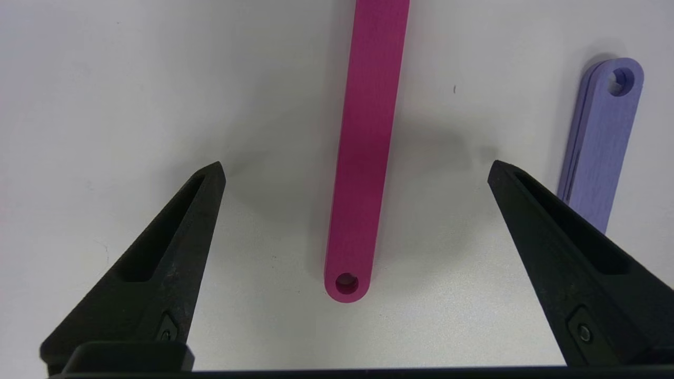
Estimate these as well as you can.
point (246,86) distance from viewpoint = 12.5 centimetres
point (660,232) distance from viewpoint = 14.2 centimetres
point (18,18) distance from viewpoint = 11.8 centimetres
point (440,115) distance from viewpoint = 12.9 centimetres
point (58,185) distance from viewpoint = 12.9 centimetres
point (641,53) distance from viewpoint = 12.8 centimetres
